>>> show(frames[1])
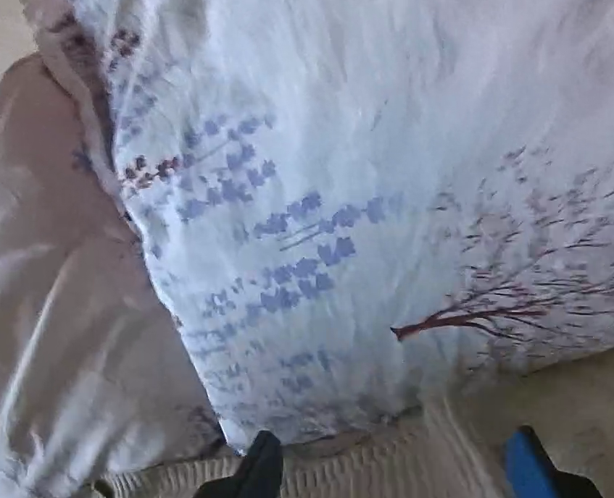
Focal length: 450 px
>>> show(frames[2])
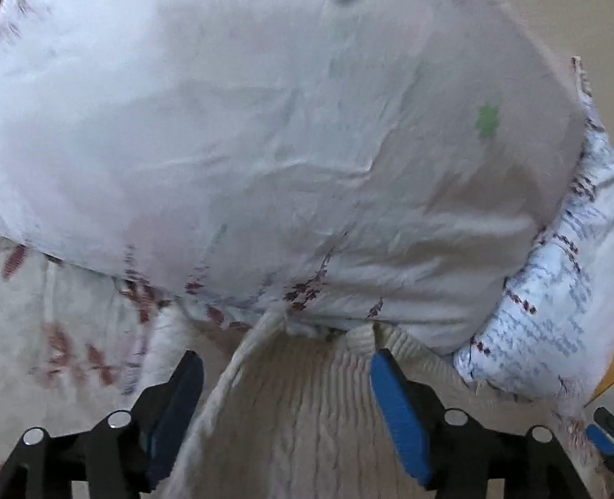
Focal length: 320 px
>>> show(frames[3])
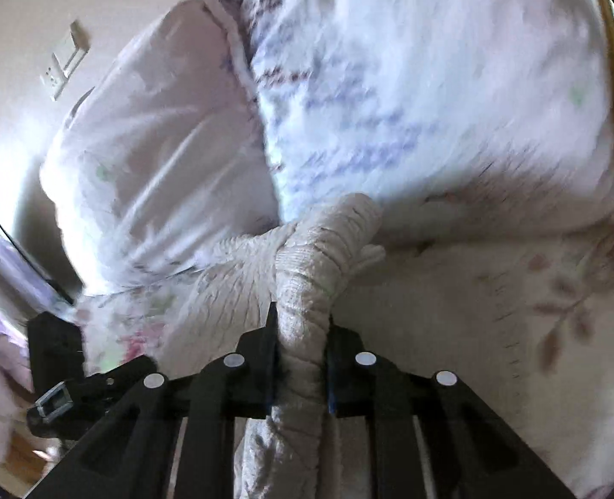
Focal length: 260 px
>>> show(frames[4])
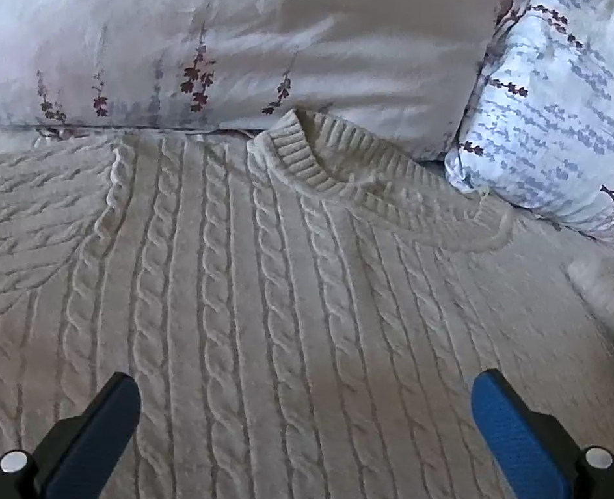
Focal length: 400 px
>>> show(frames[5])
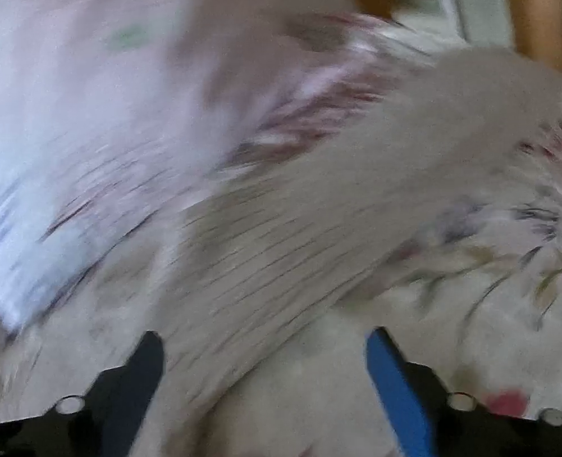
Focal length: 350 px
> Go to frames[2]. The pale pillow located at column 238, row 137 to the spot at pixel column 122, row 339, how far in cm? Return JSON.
{"result_cm": 13.0}
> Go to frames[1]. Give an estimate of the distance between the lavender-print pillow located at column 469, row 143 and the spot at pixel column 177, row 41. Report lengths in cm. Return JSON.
{"result_cm": 16.5}
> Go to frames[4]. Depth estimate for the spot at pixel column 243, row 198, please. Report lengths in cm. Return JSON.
{"result_cm": 23.3}
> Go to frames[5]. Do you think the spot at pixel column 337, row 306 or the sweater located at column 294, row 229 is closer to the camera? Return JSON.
{"result": "spot at pixel column 337, row 306"}
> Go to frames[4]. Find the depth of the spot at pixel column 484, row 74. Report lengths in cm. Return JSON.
{"result_cm": 31.1}
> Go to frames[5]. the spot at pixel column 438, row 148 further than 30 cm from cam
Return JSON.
{"result": false}
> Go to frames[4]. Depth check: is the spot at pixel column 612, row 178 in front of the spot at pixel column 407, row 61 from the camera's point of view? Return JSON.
{"result": false}
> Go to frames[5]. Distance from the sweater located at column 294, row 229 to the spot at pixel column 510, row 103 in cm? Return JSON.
{"result_cm": 16.9}
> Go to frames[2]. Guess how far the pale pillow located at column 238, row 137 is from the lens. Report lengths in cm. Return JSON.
{"result_cm": 13.1}
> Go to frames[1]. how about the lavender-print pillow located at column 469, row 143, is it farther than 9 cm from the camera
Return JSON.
{"result": true}
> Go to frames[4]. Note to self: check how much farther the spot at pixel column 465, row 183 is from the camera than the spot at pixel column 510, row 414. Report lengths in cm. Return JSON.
{"result_cm": 25.1}
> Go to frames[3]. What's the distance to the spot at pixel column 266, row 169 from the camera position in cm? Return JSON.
{"result_cm": 27.7}
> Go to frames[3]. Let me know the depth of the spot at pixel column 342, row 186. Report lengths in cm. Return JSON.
{"result_cm": 21.6}
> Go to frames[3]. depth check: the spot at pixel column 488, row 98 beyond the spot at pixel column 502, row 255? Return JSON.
{"result": false}
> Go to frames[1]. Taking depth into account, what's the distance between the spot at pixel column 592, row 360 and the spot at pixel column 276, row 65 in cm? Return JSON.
{"result_cm": 20.4}
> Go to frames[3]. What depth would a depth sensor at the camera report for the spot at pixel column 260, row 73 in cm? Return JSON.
{"result_cm": 20.7}
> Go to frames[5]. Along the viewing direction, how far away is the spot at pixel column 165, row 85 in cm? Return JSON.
{"result_cm": 23.2}
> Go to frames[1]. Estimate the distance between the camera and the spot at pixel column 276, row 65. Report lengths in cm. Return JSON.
{"result_cm": 19.3}
